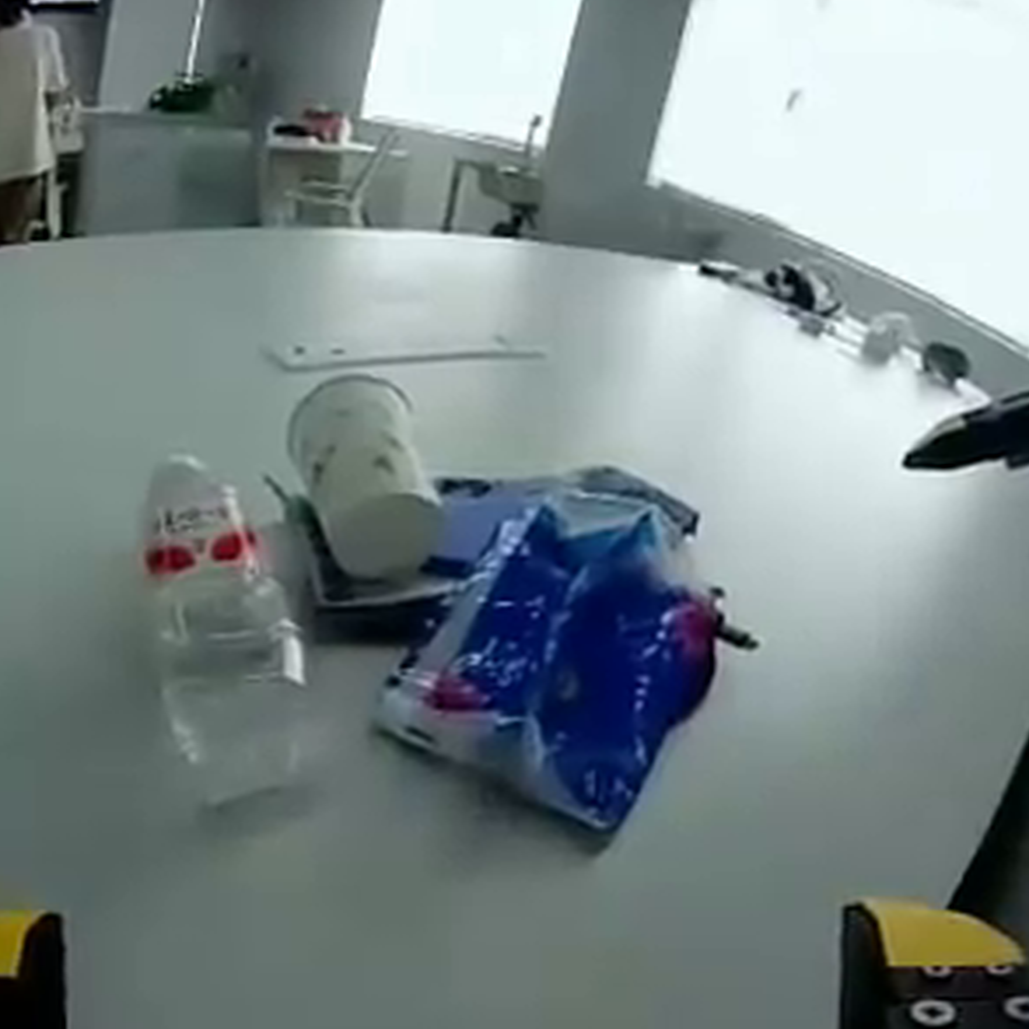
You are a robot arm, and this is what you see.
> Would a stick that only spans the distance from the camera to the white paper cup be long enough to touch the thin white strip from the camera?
No
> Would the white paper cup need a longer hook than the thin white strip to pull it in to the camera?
No
